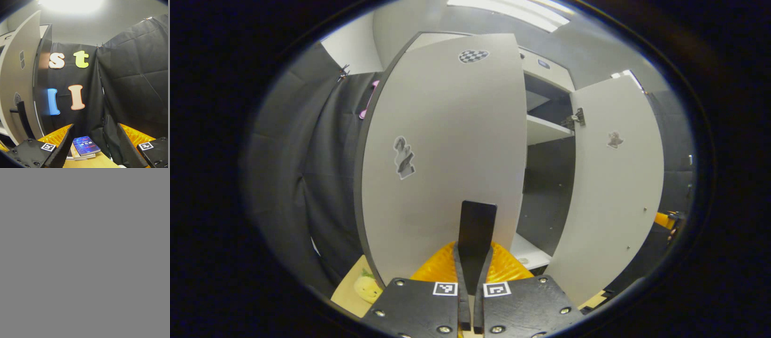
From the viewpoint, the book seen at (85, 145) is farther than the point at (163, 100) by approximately 14.2 cm.
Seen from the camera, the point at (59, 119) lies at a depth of 77.8 cm.
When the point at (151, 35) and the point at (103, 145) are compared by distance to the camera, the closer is the point at (151, 35).
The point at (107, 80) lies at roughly 85.4 cm from the camera.
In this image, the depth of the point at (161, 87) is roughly 35.6 cm.
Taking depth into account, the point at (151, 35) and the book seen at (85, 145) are 110.2 cm apart.
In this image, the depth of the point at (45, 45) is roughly 38.4 cm.
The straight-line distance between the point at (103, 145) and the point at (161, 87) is 92.0 cm.
